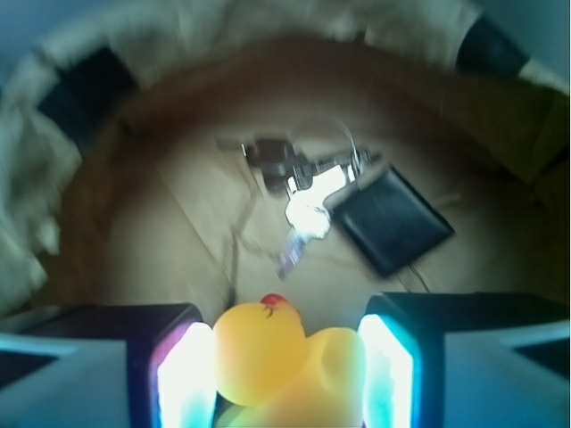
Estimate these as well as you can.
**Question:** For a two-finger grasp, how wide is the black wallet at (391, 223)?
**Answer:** Approx. 41 mm

